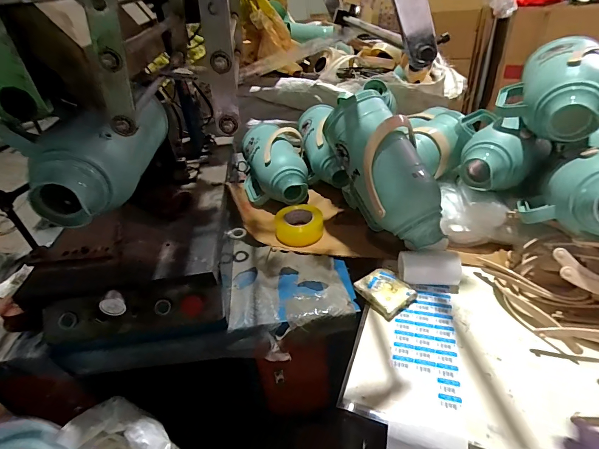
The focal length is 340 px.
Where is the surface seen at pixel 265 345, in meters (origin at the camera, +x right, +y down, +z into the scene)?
(-0.071, 0.252, 0.706)

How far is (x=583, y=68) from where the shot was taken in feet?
2.051

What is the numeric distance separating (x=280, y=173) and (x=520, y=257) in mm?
601

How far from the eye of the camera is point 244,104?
126.7 cm

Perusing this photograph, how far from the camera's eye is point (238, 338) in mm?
695

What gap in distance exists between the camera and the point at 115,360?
0.711 meters

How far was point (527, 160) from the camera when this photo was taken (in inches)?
28.70

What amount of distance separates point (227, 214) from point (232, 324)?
11.53 inches

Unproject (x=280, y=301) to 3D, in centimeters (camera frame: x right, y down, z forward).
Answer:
(-4.2, 16.7, 72.9)

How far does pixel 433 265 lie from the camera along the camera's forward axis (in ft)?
2.202

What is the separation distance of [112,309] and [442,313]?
0.608 metres

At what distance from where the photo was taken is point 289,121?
4.404ft

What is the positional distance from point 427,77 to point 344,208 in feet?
3.143

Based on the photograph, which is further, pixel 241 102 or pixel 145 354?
pixel 241 102

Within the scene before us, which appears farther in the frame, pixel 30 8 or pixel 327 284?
pixel 327 284

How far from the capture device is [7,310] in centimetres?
68.3

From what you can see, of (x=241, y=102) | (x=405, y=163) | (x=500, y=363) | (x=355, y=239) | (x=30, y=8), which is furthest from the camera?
(x=241, y=102)

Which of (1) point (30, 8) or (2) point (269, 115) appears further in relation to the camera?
(2) point (269, 115)

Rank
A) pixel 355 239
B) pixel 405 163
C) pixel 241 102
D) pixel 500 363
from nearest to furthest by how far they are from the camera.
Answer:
pixel 500 363, pixel 405 163, pixel 355 239, pixel 241 102

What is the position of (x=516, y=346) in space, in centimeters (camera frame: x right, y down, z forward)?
(38.5, 21.7, 59.9)

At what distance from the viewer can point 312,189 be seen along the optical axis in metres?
1.053

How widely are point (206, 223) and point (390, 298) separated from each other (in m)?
0.410

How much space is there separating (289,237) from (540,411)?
588mm
